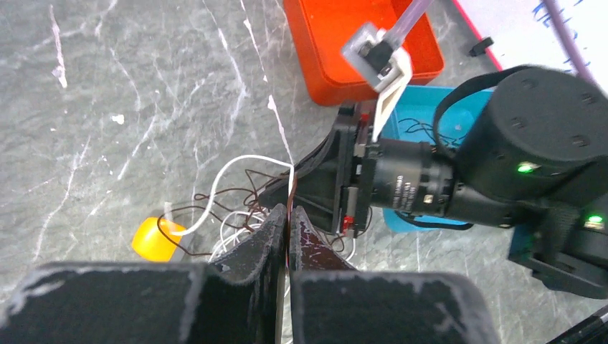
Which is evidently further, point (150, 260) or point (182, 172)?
point (182, 172)

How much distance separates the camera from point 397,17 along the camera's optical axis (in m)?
0.491

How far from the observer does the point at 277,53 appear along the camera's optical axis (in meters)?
0.420

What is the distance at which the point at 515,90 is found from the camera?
162 millimetres

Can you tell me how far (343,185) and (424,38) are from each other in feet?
1.089

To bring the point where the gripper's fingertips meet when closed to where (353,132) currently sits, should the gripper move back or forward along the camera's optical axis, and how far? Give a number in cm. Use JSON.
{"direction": "forward", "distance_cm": 6.0}

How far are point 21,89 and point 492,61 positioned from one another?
0.669 m

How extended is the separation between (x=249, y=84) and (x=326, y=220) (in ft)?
0.751

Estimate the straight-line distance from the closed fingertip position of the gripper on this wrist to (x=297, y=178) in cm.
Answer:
10.4

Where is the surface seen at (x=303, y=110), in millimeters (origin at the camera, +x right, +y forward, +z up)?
(1, 411, 84)

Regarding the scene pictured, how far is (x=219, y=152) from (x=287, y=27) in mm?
208

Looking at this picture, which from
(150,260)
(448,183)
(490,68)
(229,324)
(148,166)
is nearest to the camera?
(229,324)

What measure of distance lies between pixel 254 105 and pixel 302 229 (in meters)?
0.311

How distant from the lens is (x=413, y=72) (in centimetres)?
47.4

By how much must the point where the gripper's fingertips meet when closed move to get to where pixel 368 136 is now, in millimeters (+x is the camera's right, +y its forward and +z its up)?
(50, 59, 43)

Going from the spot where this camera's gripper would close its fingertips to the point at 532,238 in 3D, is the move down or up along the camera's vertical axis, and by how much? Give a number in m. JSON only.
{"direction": "down", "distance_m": 0.025}

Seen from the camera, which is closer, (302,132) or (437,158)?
(437,158)

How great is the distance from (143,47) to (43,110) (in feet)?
0.421

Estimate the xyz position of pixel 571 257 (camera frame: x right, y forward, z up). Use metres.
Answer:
(0.166, 0.190, -0.052)

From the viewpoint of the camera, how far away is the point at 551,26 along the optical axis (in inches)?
17.68

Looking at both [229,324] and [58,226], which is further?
[58,226]

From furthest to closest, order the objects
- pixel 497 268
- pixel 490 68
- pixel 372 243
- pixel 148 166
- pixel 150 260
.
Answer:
pixel 490 68 → pixel 497 268 → pixel 372 243 → pixel 148 166 → pixel 150 260

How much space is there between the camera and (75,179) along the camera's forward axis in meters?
0.319

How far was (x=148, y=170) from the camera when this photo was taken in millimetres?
341

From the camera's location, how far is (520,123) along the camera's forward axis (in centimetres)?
15.5

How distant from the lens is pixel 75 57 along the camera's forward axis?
34.8 centimetres

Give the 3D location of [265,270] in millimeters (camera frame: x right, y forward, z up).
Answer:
(-9, 74, -23)
